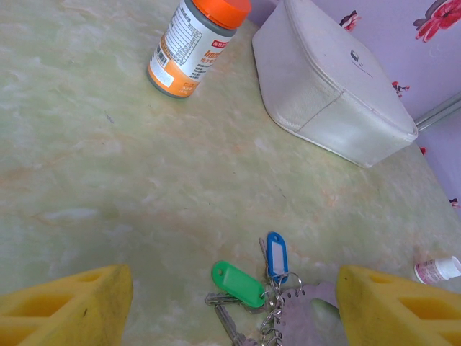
[INFO] sideways move to the blue tag located at (277,262) (millimeters): 39 to the right
[INFO] claw tip to the green-tagged key located at (234,281) distance (millimeters): 131
[INFO] fingertip move to the bare silver key located at (225,316) (millimeters): 6 to the left, 116 down and 57 forward
[INFO] forward gripper travel left to the blue tag located at (277,262) (millimeters): 113
[INFO] tool-frame up/down offset to the blue tag located at (277,262) (millimeters): 120 down
